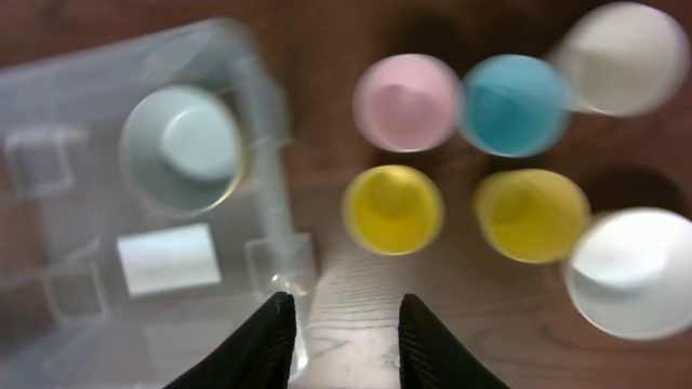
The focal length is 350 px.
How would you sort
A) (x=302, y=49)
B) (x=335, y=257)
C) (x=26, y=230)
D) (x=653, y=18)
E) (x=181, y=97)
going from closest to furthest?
(x=653, y=18) < (x=181, y=97) < (x=302, y=49) < (x=335, y=257) < (x=26, y=230)

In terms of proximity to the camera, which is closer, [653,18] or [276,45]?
[653,18]

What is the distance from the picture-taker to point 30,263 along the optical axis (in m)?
0.448

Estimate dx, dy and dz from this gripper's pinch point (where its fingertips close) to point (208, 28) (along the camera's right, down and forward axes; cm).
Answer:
(-9.2, -14.7, 14.3)

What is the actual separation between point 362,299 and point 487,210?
6.71 inches

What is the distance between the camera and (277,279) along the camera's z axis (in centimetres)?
40.6

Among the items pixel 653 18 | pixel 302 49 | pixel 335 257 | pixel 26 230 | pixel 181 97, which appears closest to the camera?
pixel 653 18

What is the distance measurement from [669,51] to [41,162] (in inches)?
24.74

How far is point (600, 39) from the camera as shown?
272 mm

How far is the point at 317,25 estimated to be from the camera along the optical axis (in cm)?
35.8

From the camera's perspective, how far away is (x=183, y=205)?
0.350 metres

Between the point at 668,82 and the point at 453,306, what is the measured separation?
0.267 m

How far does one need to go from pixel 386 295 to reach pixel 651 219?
0.849 ft

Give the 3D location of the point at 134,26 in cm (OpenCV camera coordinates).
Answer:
(-23.1, -18.5, 38.5)

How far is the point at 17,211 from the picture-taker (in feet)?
1.437

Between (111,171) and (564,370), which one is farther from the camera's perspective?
(111,171)

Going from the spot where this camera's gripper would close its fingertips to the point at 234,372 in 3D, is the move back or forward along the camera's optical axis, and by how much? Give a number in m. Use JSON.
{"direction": "back", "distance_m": 0.034}

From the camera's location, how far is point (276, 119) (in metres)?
0.378

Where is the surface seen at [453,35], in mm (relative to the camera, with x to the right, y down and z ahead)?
(108, -155, 341)

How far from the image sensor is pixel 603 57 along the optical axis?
27.9 cm

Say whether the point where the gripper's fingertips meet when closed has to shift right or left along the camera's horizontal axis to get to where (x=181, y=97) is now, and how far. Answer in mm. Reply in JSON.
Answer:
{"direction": "left", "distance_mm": 149}

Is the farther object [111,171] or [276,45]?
[111,171]

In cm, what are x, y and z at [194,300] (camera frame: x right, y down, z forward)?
(-18.1, 13.1, 42.5)

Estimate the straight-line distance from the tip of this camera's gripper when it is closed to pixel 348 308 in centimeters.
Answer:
32.0

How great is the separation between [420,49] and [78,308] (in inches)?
20.55

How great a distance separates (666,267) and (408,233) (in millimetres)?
252

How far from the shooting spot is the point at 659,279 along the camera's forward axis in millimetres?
332
